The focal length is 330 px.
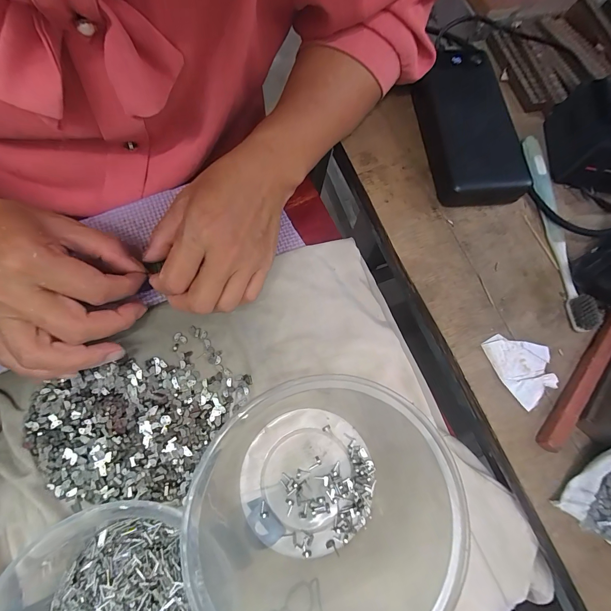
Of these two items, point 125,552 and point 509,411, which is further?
point 509,411

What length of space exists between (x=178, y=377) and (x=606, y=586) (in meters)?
0.31

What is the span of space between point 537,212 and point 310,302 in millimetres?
216

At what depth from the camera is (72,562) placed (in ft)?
0.64

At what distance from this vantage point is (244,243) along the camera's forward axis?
0.22 m

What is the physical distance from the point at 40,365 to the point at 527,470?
1.043 feet

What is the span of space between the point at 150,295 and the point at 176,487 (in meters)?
0.14

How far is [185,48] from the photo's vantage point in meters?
0.21

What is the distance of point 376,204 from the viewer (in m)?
0.28

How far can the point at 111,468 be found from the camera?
0.21m

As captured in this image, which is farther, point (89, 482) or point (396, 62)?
point (396, 62)

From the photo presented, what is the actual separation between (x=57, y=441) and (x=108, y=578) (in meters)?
0.09

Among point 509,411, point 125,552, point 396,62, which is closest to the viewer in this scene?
point 125,552

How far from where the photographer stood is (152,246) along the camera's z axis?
0.794ft

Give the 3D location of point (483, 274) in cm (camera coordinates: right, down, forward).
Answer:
(14.4, -2.5, 26.4)

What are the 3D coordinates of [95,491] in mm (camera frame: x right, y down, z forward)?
(-134, 119, 209)

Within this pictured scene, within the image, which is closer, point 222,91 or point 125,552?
point 125,552

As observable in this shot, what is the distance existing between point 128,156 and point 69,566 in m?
0.30

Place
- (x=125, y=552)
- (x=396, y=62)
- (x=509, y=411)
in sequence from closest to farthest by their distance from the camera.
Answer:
1. (x=125, y=552)
2. (x=509, y=411)
3. (x=396, y=62)

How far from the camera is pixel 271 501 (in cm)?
23.2

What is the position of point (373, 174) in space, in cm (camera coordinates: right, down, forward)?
(6.0, -11.4, 28.6)

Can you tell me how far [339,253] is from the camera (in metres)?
0.29

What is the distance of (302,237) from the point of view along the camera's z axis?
294mm
